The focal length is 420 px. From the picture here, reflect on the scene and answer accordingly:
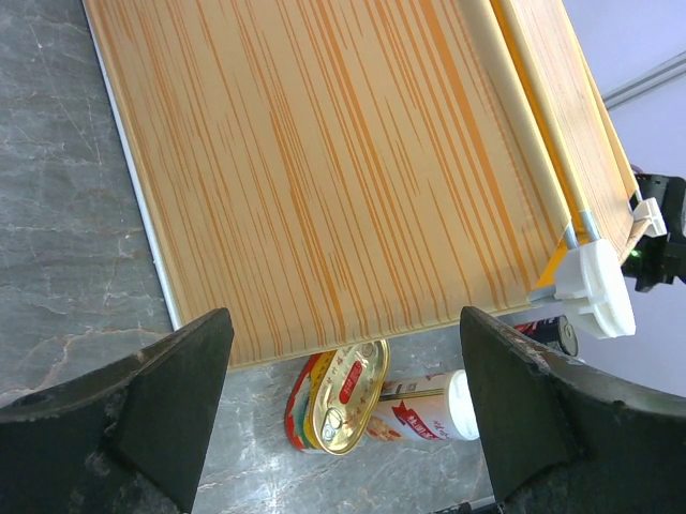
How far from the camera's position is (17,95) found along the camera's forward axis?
12.45 inches

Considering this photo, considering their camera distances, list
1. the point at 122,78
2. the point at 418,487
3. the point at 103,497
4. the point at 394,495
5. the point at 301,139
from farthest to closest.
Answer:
the point at 418,487, the point at 394,495, the point at 122,78, the point at 301,139, the point at 103,497

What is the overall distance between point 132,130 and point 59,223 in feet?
0.318

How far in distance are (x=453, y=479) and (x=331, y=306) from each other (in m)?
0.436

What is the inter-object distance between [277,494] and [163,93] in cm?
34.8

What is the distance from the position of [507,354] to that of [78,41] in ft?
1.430

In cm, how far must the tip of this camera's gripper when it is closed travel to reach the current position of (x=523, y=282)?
7.7

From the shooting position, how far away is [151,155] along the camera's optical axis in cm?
33.7

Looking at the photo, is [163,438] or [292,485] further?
[292,485]

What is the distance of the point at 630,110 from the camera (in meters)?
0.886

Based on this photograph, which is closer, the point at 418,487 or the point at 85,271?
the point at 85,271

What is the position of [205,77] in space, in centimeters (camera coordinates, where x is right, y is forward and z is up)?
(-9.7, 28.0, 12.1)

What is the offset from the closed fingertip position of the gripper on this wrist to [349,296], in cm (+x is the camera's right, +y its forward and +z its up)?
(0.3, 8.1, -0.3)

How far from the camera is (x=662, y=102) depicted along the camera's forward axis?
84.7 cm

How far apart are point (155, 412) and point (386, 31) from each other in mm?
181

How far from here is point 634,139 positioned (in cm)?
87.3

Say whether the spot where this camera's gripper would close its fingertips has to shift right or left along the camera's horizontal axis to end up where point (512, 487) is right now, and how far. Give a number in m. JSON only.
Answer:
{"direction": "right", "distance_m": 0.041}

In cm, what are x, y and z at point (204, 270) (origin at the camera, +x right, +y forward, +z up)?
(-11.0, 31.7, -1.1)

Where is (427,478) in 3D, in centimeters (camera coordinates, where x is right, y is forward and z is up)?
(9.6, 51.4, -27.5)

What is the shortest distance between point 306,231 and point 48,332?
0.654 ft

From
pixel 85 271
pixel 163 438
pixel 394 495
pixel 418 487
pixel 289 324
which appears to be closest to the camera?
pixel 163 438

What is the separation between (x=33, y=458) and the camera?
0.181 ft

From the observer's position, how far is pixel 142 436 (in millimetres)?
83

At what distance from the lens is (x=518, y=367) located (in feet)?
0.311

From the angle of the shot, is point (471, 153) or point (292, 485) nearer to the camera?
point (471, 153)

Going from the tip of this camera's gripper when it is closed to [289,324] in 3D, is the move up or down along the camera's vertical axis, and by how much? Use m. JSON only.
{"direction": "down", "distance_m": 0.024}

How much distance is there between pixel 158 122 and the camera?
1.064ft
